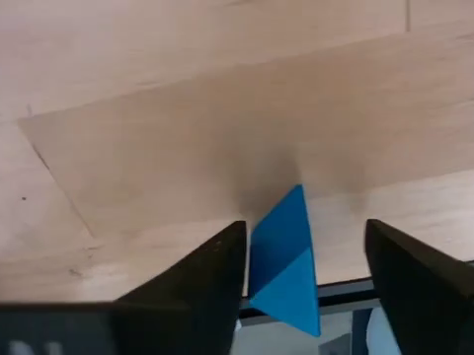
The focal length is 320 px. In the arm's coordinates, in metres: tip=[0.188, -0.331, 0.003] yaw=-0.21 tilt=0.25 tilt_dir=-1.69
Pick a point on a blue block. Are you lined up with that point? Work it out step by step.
Blue block: at (285, 261)
Where the gripper would land: (302, 236)
Gap right in the picture ≈ -0.007 m
Gap up in the picture ≈ 0.008 m, after correcting for the viewing angle (in raw pixels, the point is below the landing spot)
Picture right, in the arm's axes = (cos(yaw), sin(yaw)) = (cos(-0.21), sin(-0.21)) = (0.978, -0.208)
Picture up, in the arm's axes = (-sin(yaw), cos(yaw)) = (0.208, 0.978)
Move = gap right · picture right + gap up · picture up = -0.007 · (0.978, -0.208) + 0.008 · (0.208, 0.978) = (-0.005, 0.009) m
Goal = tip + move = (0.188, -0.331) + (-0.005, 0.009) = (0.183, -0.322) m
Length of the move = √((-0.005)² + 0.009²) = 0.010 m
Lined up (within 0.02 m)? 0.010 < 0.02, so yes
